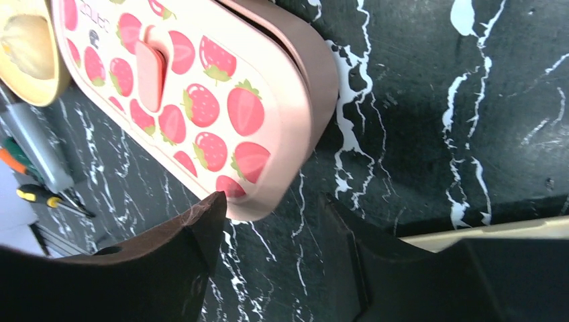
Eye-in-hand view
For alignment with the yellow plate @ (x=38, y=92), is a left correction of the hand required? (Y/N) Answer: Y
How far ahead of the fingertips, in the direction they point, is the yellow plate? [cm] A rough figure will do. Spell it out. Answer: Eighteen centimetres
